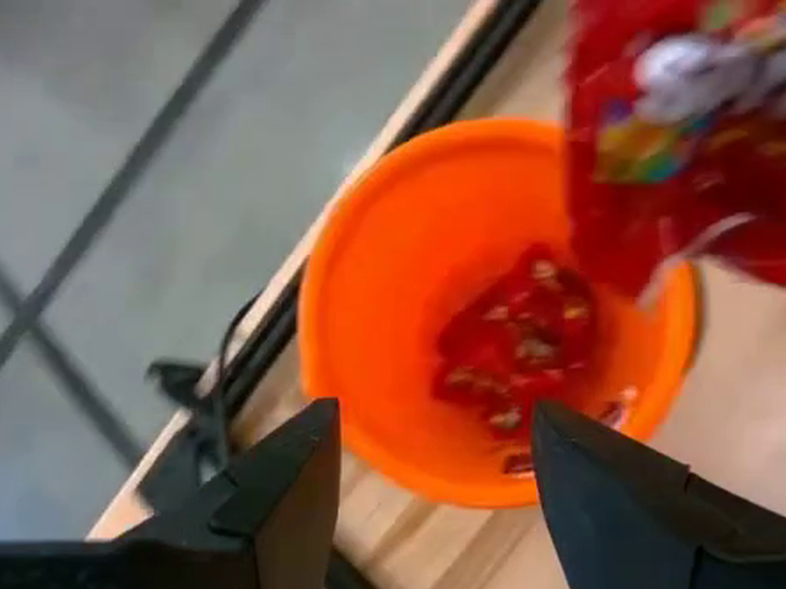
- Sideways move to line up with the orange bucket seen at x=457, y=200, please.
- right: 2.6 centimeters
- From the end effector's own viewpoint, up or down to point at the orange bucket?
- up
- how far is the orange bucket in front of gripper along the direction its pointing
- about 20.1 centimeters
